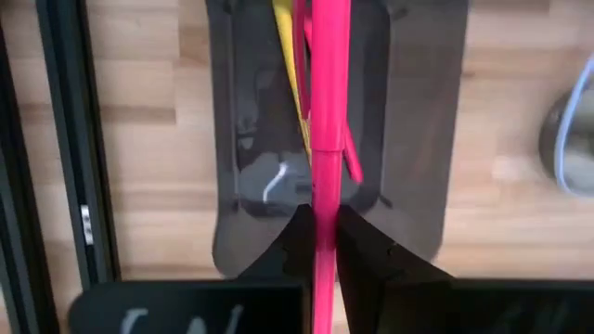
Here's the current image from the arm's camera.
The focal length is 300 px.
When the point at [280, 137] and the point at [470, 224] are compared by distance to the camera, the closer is the point at [280, 137].
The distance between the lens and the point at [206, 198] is 24.4 cm.
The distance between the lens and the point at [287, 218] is 25.6 cm.
